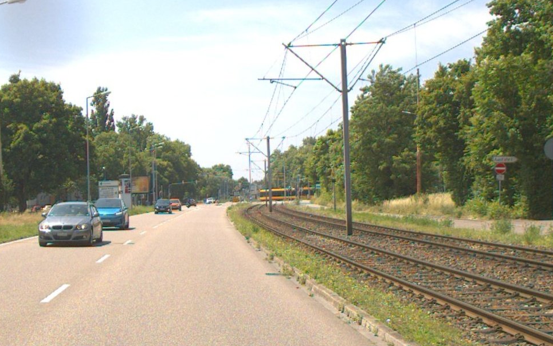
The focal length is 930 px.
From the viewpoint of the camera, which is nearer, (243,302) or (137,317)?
(137,317)

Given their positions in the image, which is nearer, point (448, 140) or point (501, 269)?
point (501, 269)

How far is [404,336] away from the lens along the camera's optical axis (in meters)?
9.96

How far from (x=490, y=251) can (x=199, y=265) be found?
23.4 feet

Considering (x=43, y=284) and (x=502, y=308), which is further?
(x=43, y=284)

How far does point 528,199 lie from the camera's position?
51.9 m

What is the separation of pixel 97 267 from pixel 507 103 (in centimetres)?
3715

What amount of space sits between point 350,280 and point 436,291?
89.2 inches

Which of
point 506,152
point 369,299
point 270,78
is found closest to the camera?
point 369,299

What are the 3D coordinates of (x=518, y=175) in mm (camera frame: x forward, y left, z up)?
(52748, -13393, -152)

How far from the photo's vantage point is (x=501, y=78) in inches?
2040

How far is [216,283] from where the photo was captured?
16.9 metres

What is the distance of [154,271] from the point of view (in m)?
19.3

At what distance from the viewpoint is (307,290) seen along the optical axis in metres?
15.9

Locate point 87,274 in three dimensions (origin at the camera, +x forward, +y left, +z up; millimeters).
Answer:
(18273, 3786, -1937)

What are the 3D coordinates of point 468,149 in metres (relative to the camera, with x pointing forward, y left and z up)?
(56.48, -11.39, 1.33)

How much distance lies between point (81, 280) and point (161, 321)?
19.0 ft

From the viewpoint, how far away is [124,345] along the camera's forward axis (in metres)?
9.48

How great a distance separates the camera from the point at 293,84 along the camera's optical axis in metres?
36.7

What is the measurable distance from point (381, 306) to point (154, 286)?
5.28 m

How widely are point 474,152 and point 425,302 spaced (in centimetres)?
4321

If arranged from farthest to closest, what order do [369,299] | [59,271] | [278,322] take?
[59,271], [369,299], [278,322]

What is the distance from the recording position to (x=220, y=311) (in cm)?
1262
